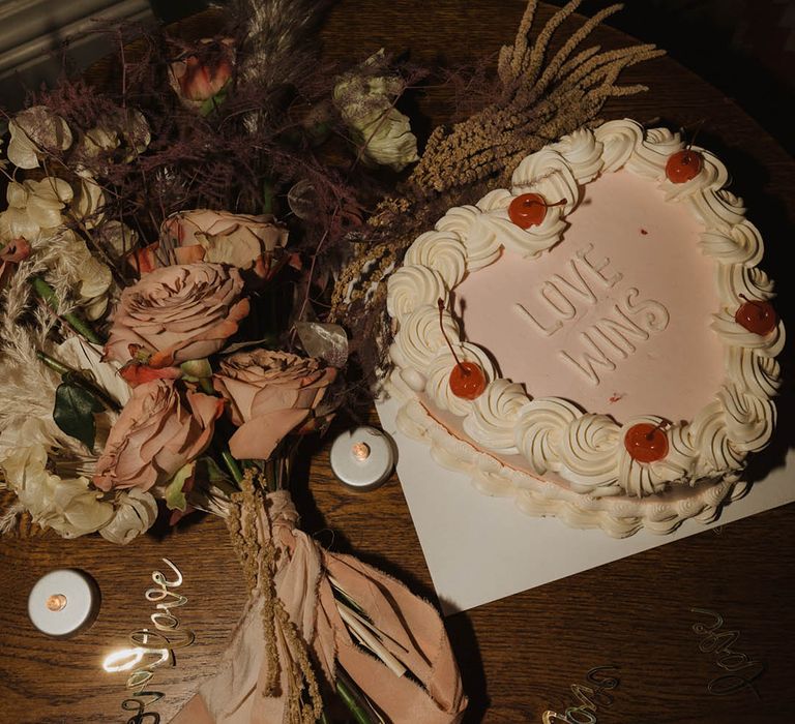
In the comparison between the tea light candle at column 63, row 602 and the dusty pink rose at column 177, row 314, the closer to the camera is the dusty pink rose.
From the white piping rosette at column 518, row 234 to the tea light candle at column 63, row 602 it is 32.9 centimetres.
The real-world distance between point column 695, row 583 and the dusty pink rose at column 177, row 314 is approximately 35.1 centimetres.
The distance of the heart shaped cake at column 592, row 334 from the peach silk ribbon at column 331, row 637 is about 22.2 centimetres.
